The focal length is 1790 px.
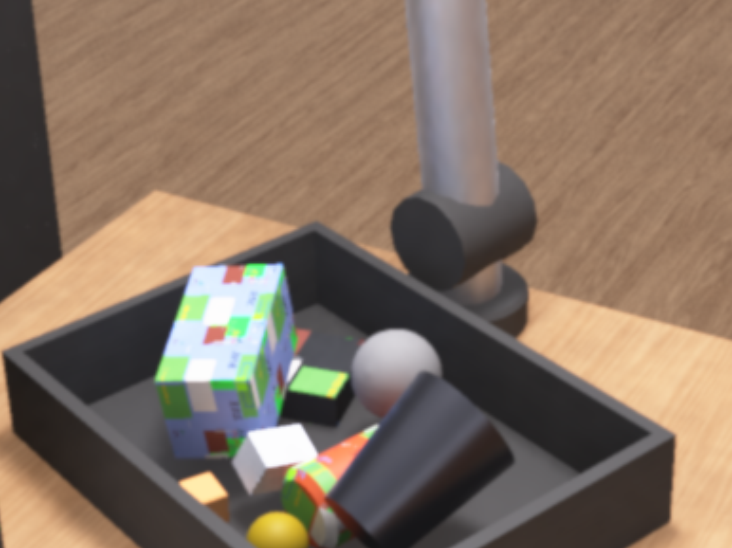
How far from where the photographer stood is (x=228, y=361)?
1276mm

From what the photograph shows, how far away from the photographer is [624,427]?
4.114 feet

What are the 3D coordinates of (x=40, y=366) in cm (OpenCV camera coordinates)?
(-24.7, 7.0, 135.6)

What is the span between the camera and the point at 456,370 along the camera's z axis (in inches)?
54.87

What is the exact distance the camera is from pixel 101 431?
1.25 meters

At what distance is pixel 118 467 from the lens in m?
1.24

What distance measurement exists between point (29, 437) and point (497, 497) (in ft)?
1.17

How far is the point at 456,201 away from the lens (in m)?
1.41

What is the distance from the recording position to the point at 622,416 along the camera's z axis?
1.25 meters

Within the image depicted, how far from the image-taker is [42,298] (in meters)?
1.55

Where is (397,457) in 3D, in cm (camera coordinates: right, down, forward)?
(2.0, 11.9, 116.4)

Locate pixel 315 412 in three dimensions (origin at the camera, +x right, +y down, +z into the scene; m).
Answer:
(-0.038, 0.105, 1.367)

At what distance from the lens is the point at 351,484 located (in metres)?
1.17

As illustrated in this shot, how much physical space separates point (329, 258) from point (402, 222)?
8.2 centimetres
